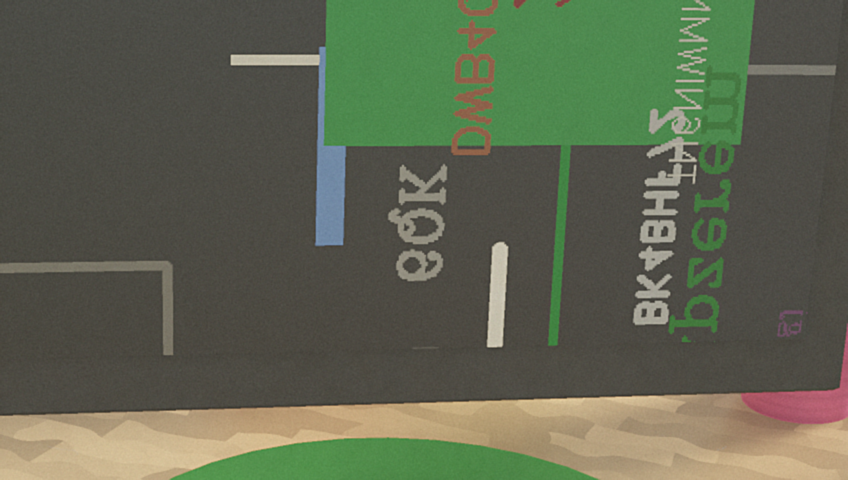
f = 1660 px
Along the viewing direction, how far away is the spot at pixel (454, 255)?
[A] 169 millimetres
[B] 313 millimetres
B
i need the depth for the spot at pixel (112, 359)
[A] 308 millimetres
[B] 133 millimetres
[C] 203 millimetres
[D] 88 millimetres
A
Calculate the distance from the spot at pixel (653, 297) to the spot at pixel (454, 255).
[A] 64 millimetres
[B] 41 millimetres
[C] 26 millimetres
B
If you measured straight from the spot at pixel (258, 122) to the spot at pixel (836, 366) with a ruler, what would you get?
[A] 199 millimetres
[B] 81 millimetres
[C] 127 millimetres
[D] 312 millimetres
C
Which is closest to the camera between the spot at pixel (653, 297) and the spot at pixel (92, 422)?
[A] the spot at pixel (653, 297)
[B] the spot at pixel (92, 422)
A
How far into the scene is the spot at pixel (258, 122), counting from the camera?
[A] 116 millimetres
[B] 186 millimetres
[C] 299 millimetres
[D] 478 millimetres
C
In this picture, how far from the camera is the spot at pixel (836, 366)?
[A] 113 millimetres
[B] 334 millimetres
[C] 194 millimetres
B
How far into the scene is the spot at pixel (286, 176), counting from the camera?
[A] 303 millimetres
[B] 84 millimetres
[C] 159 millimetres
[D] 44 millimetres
A
